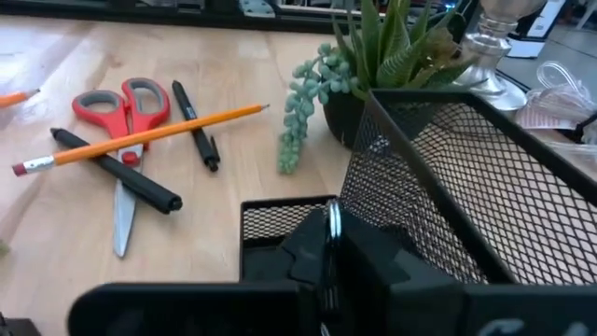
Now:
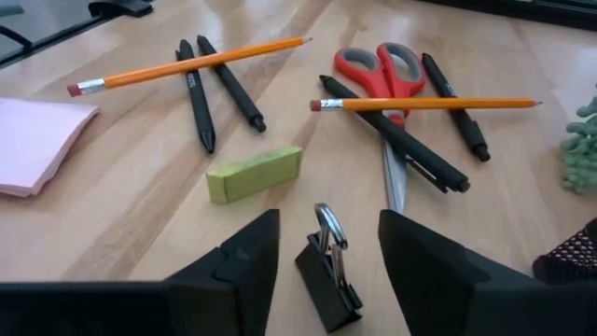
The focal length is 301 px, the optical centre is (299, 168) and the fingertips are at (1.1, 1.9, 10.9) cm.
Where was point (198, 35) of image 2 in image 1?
out of view
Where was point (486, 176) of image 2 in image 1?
[217, 183]
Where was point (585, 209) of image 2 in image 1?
[291, 185]
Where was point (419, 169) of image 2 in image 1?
[144, 199]
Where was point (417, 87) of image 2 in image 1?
[158, 117]
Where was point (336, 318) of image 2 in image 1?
out of view
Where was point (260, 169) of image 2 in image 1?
out of view
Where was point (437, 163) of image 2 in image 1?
[154, 190]
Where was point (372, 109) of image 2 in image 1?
[96, 155]
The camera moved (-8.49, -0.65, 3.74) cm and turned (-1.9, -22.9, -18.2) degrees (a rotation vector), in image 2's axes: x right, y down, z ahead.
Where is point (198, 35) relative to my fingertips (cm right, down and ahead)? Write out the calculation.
Same point in image 1: out of view, so can't triangulate
Depth by eye ≈ 27.0 cm
Right of the camera ≈ -9.2 cm
Down from the camera ≈ -12.1 cm
Offset = (right, down, depth) - fingertips = (-9.2, -12.1, 27.0) - (1.1, 1.9, 10.9) = (-10.3, -14.0, 16.1) cm
Between the fingers? no
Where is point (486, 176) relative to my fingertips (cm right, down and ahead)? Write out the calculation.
Same point in image 1: (217, 183)
Lens distortion: small
With the camera's turn undone = (217, 183) rotated by (1.9, 22.9, 18.2) degrees = (339, 166)
Disparity in x = 339 - 486 = -147 px
Pixels from centre = 339 - 299 = 40 px
Depth = (focal length × move right - pixels from centre × move ahead) / disparity = (301 × (-8.49) - 40 × 3.74) / (-147) = (-2555.49 - 149.6) / (-147) = -2705.09 / (-147) = 18.4 cm
Right of the camera = (x - centre x) × depth / focal length = (486 - 299) × 18.4 / 301 = 11.4 cm
Down from the camera = (y - centre y) × depth / focal length = (176 - 168) × 18.4 / 301 = 0.5 cm
Offset = (right, down, depth) - fingertips = (11.4, 0.5, 18.4) - (1.1, 1.9, 10.9) = (10.3, -1.4, 7.5) cm
Between the fingers? no
